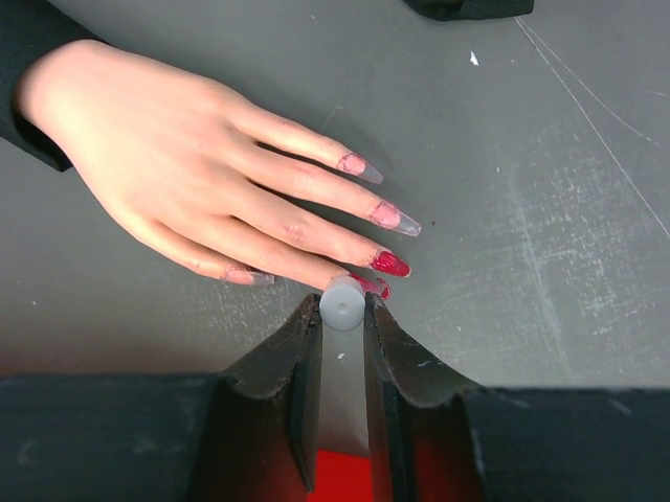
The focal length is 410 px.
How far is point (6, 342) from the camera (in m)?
0.247
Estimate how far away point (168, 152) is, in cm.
17.2
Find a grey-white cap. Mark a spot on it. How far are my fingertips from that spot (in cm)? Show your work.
Where the fingertips would meet: at (343, 304), depth: about 14.9 cm
Grey-white cap: at (342, 298), depth: about 12.3 cm
Forward = object depth - fingertip depth = 12.3 - 14.9 = -2.6 cm
Right of the fingertips: about 0.0 cm
Down from the fingertips: about -0.5 cm
Distance = sqrt(forward^2 + right^2 + down^2) = sqrt((-2.6)^2 + 0.0^2 + (-0.5)^2) = 2.6 cm
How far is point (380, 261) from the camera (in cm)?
19.5
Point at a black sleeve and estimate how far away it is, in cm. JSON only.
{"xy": [36, 28], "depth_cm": 17.4}
